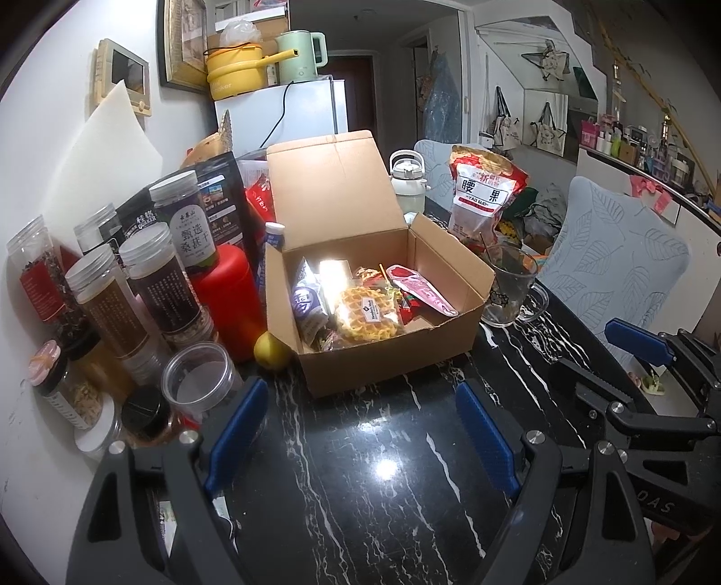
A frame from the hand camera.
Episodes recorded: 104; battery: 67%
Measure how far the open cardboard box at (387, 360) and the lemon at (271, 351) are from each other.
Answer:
~14.7 cm
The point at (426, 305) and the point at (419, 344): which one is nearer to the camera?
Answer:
the point at (419, 344)
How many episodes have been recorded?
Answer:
104 episodes
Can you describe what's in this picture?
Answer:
Black gripper jaws with blue pads reach over a dark marble-patterned table holding a cardboard box of packaged snacks, with jars stacked to the left and a cluttered room behind.
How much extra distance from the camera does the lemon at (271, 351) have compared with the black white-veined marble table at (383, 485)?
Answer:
~9.8 cm
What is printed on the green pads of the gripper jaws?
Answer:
The pads are blue, not green.
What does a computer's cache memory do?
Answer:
It keeps frequently used data close to the processor so it can be reached faster.
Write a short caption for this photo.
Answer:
Box of snacks on a cluttered table
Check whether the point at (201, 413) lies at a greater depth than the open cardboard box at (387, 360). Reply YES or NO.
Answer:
NO
